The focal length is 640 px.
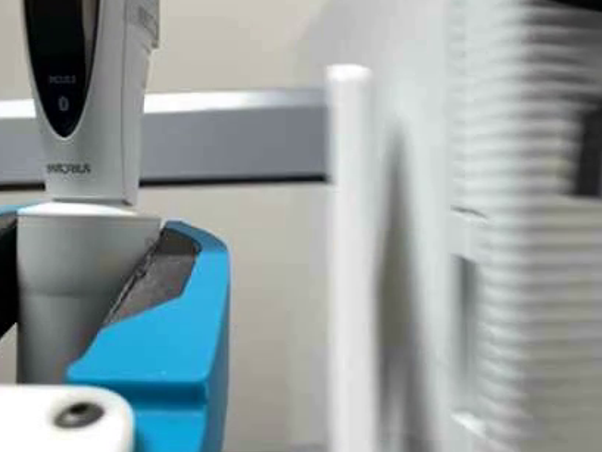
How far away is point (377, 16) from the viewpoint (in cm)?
37.6

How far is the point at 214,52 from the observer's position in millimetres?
1021

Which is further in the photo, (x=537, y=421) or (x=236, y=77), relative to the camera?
(x=236, y=77)

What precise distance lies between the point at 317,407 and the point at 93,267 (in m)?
0.43

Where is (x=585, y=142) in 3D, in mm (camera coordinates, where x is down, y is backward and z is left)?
(-33, -251, -110)

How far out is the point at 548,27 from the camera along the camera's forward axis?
244 millimetres

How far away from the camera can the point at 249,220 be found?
991 millimetres

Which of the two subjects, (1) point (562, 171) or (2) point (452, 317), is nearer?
(1) point (562, 171)

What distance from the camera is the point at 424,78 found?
12.27 inches

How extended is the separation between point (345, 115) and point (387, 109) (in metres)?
0.05

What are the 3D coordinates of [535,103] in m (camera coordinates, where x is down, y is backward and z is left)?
(-0.048, -0.250, -0.090)

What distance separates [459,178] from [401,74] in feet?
0.29

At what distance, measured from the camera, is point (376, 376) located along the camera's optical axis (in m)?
0.30

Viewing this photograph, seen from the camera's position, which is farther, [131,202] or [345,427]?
[345,427]

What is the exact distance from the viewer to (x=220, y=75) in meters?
1.02

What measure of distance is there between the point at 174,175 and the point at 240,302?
0.68 metres

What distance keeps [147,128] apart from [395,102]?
0.14 meters

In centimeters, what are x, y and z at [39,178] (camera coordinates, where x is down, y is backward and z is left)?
(-2.5, -33.9, 14.0)

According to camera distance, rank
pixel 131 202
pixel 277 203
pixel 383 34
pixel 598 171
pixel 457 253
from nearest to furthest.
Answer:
pixel 131 202
pixel 598 171
pixel 457 253
pixel 383 34
pixel 277 203

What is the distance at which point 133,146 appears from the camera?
0.12 metres

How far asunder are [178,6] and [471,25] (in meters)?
0.85

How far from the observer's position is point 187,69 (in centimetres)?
102.4

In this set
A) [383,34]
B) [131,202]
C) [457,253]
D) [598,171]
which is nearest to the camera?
[131,202]
